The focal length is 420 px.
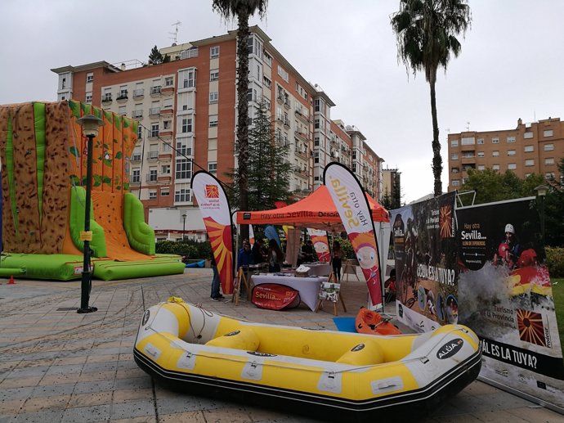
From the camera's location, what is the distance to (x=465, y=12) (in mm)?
18953

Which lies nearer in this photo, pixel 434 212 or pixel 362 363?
pixel 362 363

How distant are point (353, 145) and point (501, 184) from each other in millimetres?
29711

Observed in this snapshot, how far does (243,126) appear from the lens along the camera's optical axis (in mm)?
14227

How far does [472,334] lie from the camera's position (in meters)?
4.21

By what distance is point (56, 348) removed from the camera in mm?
6070

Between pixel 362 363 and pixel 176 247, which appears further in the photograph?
pixel 176 247

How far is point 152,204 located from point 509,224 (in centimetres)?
4516

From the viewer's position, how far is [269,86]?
45.1m

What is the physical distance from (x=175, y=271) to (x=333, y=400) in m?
15.8

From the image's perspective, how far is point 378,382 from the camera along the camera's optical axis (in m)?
3.46

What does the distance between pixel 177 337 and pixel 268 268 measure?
7.18 m

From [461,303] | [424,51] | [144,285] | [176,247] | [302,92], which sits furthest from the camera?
[302,92]

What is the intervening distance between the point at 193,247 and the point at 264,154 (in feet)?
23.8

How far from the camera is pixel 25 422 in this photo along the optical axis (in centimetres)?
356

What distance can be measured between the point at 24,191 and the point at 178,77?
3277 cm

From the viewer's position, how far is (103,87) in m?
50.7

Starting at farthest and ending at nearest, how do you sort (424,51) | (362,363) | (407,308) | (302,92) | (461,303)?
(302,92), (424,51), (407,308), (461,303), (362,363)

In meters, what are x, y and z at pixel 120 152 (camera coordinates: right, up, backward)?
(-7.40, 2.70, -19.25)

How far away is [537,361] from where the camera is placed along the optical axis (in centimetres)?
408

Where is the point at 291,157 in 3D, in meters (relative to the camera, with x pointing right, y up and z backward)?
(1.11, 6.40, -49.78)

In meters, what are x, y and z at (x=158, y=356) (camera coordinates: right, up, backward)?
(-1.24, -1.46, -4.24)

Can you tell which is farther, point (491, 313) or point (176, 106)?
point (176, 106)
